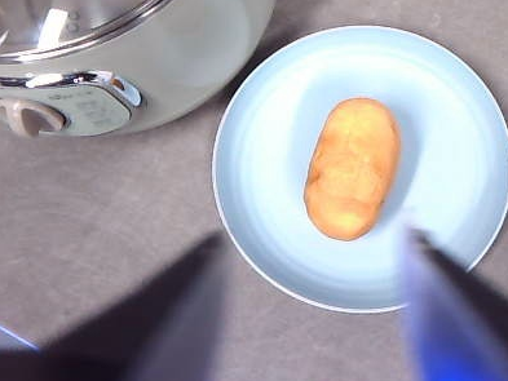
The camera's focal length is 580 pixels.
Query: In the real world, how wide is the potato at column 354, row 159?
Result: Just about 5 cm.
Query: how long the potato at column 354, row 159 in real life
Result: close to 9 cm
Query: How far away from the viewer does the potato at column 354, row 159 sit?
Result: That's 36 cm.
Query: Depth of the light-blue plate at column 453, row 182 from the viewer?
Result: About 40 cm.
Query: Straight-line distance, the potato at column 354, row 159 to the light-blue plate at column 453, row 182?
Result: ~8 cm
